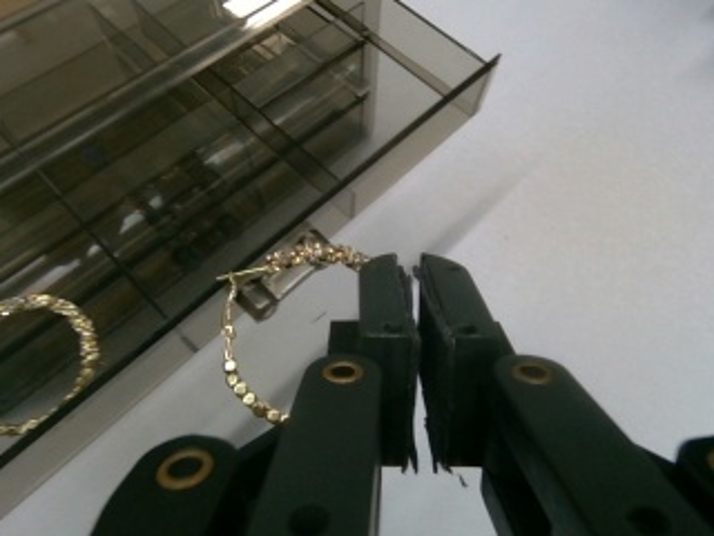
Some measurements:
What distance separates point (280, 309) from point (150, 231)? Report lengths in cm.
7.0
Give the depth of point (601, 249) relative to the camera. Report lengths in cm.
25.9
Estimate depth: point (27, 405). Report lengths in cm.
21.5
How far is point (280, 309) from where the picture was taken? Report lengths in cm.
23.8
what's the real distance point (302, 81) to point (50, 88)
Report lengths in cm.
14.4
